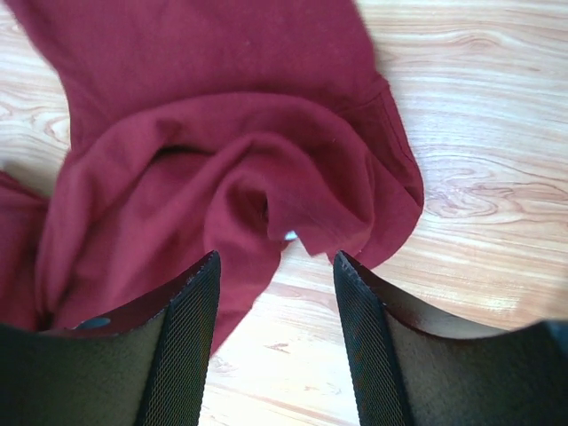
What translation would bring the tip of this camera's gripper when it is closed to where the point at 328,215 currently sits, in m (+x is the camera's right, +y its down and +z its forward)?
(0.029, -0.018, 0.046)

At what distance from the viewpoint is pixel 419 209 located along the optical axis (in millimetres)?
213

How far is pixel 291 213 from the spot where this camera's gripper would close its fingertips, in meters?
0.055

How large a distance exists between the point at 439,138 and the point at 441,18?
0.063 meters

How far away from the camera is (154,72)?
0.736ft

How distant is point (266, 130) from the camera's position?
21.2 centimetres

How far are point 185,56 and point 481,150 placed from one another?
188 millimetres

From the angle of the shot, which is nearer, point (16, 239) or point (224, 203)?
point (224, 203)

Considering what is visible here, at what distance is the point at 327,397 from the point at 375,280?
0.259 m

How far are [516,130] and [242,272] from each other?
0.597ft

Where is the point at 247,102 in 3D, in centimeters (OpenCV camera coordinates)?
(-2.0, -6.5, 20.6)

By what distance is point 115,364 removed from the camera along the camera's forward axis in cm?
5.5

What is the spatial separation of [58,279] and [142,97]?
0.162 metres

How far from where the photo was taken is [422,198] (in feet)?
0.702

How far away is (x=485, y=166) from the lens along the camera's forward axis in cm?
20.1

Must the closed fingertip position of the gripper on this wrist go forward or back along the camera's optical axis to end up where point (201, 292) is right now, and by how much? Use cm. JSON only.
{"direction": "back", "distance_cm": 3.8}

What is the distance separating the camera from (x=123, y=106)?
9.41 inches

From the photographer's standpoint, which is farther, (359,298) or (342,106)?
(342,106)

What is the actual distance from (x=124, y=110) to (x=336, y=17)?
0.155 metres

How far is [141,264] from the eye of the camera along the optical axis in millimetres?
246

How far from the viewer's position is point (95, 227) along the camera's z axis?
26.4 cm

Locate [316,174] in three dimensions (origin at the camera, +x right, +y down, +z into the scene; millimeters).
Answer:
(21, -21, 198)

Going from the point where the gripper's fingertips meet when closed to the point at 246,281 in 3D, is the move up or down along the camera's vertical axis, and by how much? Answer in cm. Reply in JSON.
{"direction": "down", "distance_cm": 2.7}

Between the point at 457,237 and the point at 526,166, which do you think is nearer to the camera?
the point at 526,166

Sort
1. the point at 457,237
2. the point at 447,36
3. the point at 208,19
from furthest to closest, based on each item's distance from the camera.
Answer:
the point at 457,237 → the point at 208,19 → the point at 447,36

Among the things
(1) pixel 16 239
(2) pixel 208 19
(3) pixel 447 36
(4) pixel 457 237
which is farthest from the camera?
(1) pixel 16 239

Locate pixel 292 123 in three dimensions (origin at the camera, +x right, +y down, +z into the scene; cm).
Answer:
(0.7, -5.2, 20.6)
